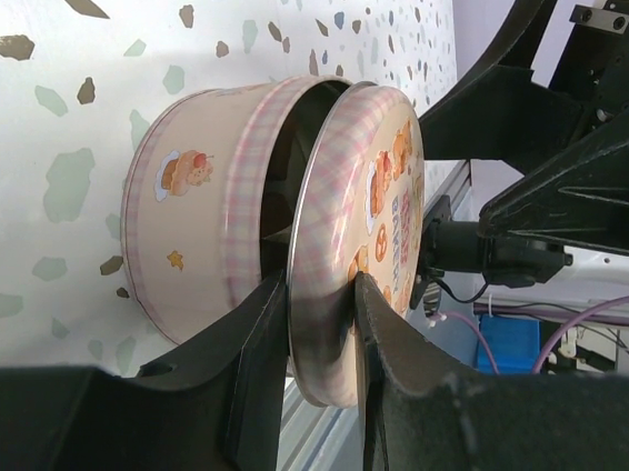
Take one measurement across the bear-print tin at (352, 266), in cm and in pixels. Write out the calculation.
Physical size ≈ 11.3 cm
Endpoints: (335, 406), (374, 86)
Size in the image = sqrt((374 - 335)^2 + (406 - 86)^2) = 322 px
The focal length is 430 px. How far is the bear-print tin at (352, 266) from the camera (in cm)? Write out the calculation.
Depth = focal length * physical size / size in the image = 430 * 11.3 / 322 = 15.1 cm
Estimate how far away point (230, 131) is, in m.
0.154
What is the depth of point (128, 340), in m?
0.171
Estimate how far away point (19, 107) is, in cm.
13.5
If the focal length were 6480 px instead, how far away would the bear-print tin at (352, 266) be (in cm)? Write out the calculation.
Depth = focal length * physical size / size in the image = 6480 * 11.3 / 322 = 227.4 cm
